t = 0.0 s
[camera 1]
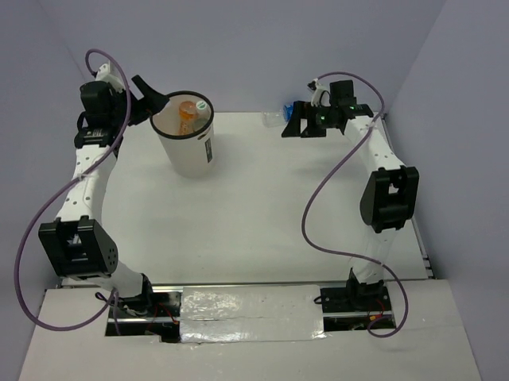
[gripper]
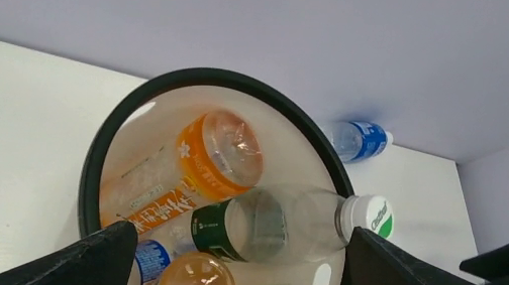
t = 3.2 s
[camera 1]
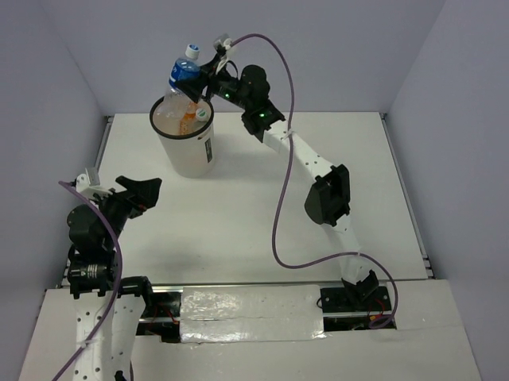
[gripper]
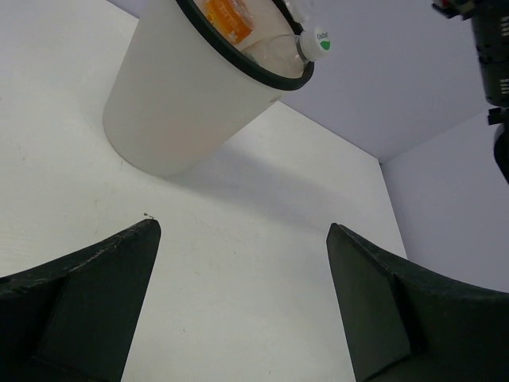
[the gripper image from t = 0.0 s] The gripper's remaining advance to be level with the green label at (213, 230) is 7.9 centimetres.
